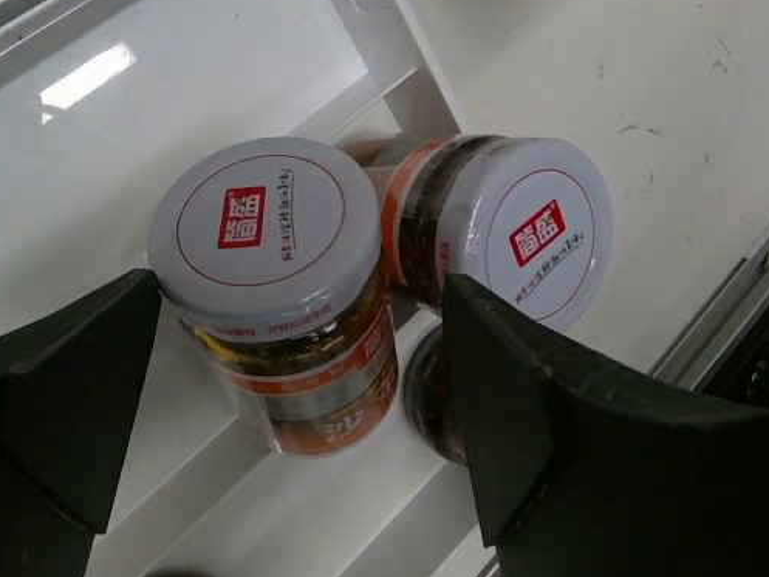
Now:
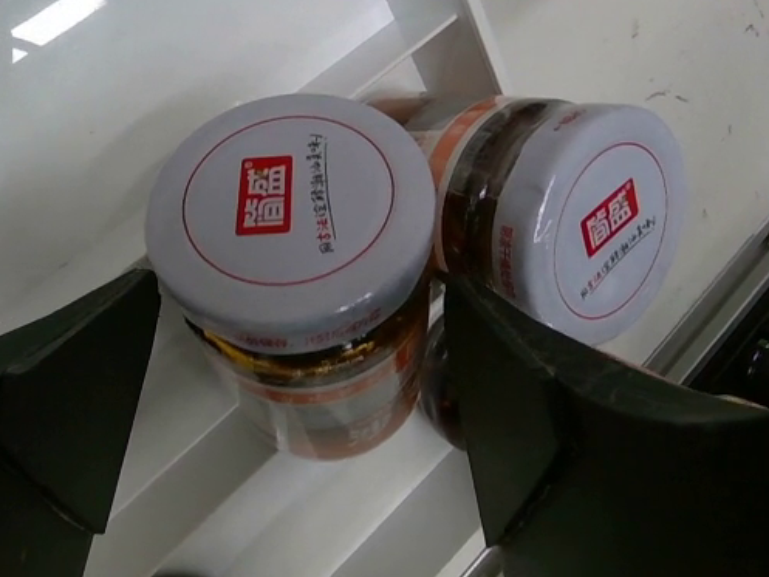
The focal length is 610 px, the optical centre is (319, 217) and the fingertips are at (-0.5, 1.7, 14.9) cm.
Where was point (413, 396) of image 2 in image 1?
[386, 399]
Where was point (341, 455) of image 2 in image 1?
[322, 451]
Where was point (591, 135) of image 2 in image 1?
[513, 163]
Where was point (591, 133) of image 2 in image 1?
[513, 162]
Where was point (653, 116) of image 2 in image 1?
[571, 146]
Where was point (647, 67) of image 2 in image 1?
[616, 103]
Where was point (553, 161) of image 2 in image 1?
[479, 186]
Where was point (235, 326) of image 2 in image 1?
[214, 318]
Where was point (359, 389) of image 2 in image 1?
[324, 380]
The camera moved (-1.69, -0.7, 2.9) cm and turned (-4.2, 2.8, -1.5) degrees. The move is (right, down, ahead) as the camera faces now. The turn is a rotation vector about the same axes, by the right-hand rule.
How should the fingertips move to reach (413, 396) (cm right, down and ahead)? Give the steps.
Match in image 1: (386, 399)
Lens distortion: small
Without the rotation = (386, 399) rotated by (4.2, -2.8, 1.5) degrees = (351, 352)
Disparity in x = 351 − 413 = -62 px
Pixels from centre = 351 − 319 = 32 px
Depth = (focal length × move right − pixels from centre × move ahead) ÷ disparity = (610 × (-1.69) − 32 × 2.9) ÷ (-62) = (-1030.9 − 92.8) ÷ (-62) = -1123.7 ÷ (-62) = 18.1 cm
Right of the camera = (x − centre x) × depth ÷ focal length = (413 − 319) × 18.1 ÷ 610 = 2.8 cm
Down from the camera = (y − centre y) × depth ÷ focal length = (396 − 217) × 18.1 ÷ 610 = 5.3 cm
Offset = (right, down, depth) − fingertips = (2.8, 5.3, 18.1) − (-0.5, 1.7, 14.9) = (3.3, 3.6, 3.2) cm
Between the fingers? no
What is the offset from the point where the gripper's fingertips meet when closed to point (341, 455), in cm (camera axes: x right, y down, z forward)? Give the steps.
Match in image 1: (322, 451)
Lens distortion: small
Without the rotation = (322, 451) rotated by (4.2, -2.8, 1.5) degrees = (287, 401)
Disparity in x = 287 − 341 = -54 px
Pixels from centre = 287 − 319 = -32 px
Depth = (focal length × move right − pixels from centre × move ahead) ÷ disparity = (610 × (-1.69) − (-32) × 2.9) ÷ (-54) = (-1030.9 − (-92.8)) ÷ (-54) = -938.1 ÷ (-54) = 17.4 cm
Right of the camera = (x − centre x) × depth ÷ focal length = (341 − 319) × 17.4 ÷ 610 = 0.6 cm
Down from the camera = (y − centre y) × depth ÷ focal length = (455 − 217) × 17.4 ÷ 610 = 6.8 cm
Offset = (right, down, depth) − fingertips = (0.6, 6.8, 17.4) − (-0.5, 1.7, 14.9) = (1.1, 5.1, 2.5) cm
Between the fingers? no
